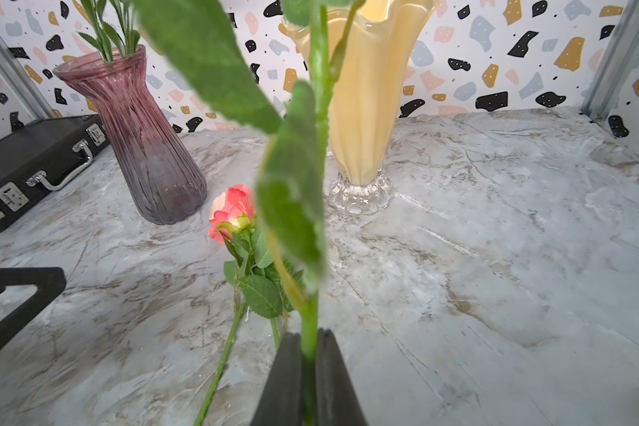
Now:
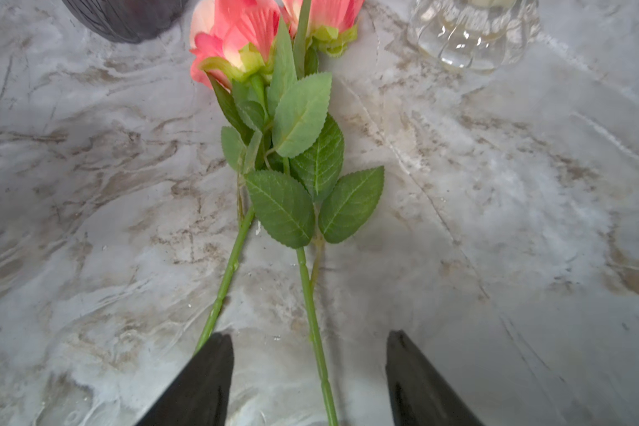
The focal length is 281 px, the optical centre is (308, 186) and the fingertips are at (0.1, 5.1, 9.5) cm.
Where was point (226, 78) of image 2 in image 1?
[229, 233]
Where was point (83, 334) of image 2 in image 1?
[119, 412]
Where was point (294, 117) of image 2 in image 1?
[266, 245]
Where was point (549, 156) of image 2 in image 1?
[409, 250]
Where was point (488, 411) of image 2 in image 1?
[395, 402]
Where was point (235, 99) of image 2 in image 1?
[233, 243]
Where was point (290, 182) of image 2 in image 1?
[265, 281]
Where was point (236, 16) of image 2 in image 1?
[235, 202]
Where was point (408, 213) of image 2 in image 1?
[337, 292]
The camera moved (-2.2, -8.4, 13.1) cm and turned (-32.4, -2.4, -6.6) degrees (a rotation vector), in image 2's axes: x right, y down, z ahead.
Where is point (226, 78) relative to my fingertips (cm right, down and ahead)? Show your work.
In image 1: (229, 233)
Lens distortion: small, but non-square pixels can throw off triangulation
Depth: about 18.7 cm
Right of the camera: about -5.5 cm
Down from the camera: about -6.7 cm
From the fingertips = (right, down, depth) - fingertips = (-5.5, -6.7, 18.7) - (0.1, 5.1, 9.5) = (-5.6, -11.8, 9.2) cm
Between the fingers? no
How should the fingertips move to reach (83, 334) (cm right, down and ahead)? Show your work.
In image 1: (119, 412)
Lens distortion: small
Corrected for the turn = (119, 412) rotated by (32.4, 2.4, 6.6) degrees = (160, 199)
Disparity in y = 199 - 334 = -135 px
Pixels from centre = 199 - 186 = 13 px
Depth = (focal length * move down - pixels from centre * move ahead) / disparity = (281 * (-8.4) - 13 * 13.1) / (-135) = (-2360.4 - 170.3) / (-135) = -2530.7 / (-135) = 18.7 cm
Right of the camera: about -15.1 cm
Down from the camera: about 9.2 cm
From the fingertips = (right, down, depth) - fingertips = (-15.1, 9.2, 18.7) - (0.1, 5.1, 9.5) = (-15.2, 4.1, 9.2) cm
Between the fingers? no
